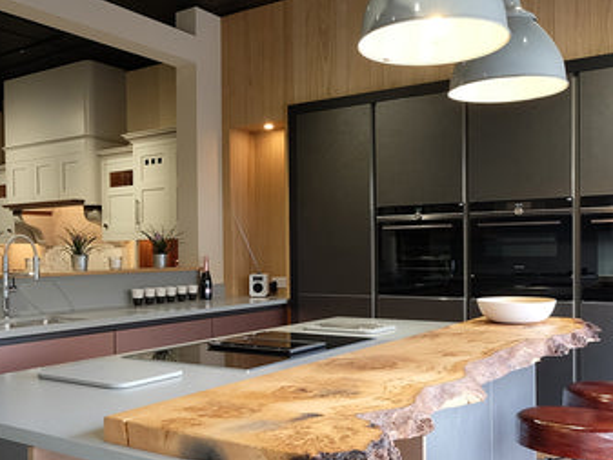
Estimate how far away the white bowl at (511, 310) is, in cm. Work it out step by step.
Edge pixels: (478, 310), (554, 310)
Actual size ≈ 30.5 cm
Apparent size = 554 - 478 = 76 px
Focal length ≈ 680 px
Distance from the camera = focal length · actual size / apparent size = 680 · 30.5 / 76 = 272.9 cm
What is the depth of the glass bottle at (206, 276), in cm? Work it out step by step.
Edge pixels: (205, 257), (205, 300)
Actual size ≈ 32.5 cm
Apparent size = 300 - 257 = 43 px
Distance from the camera = focal length · actual size / apparent size = 680 · 32.5 / 43 = 514.0 cm
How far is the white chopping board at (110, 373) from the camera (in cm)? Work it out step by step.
Edge pixels: (43, 368), (181, 377)
Actual size ≈ 35.8 cm
Apparent size = √((181 - 43)² + (377 - 368)²) = 138 px
Distance from the camera = focal length · actual size / apparent size = 680 · 35.8 / 138 = 176.4 cm
